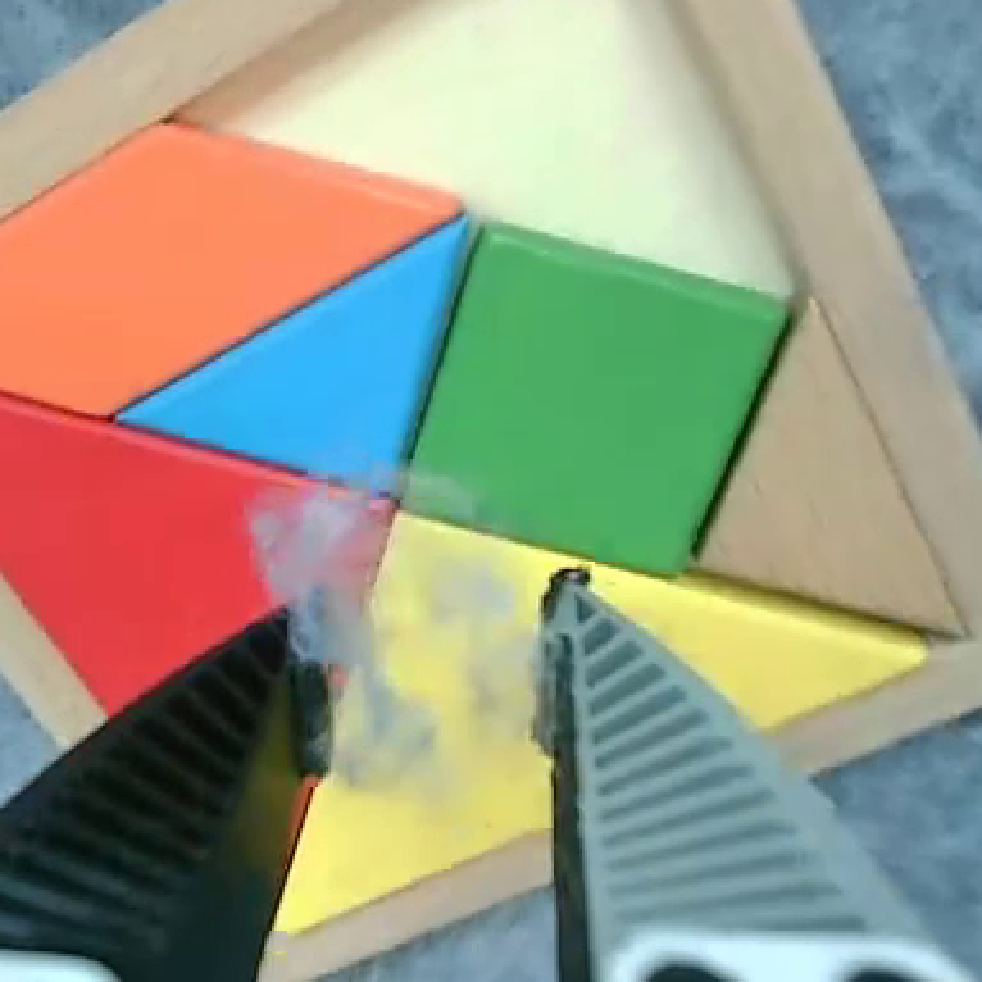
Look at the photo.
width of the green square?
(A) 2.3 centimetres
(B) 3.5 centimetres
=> (B) 3.5 centimetres
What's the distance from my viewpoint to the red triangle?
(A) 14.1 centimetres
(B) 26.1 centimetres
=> (A) 14.1 centimetres
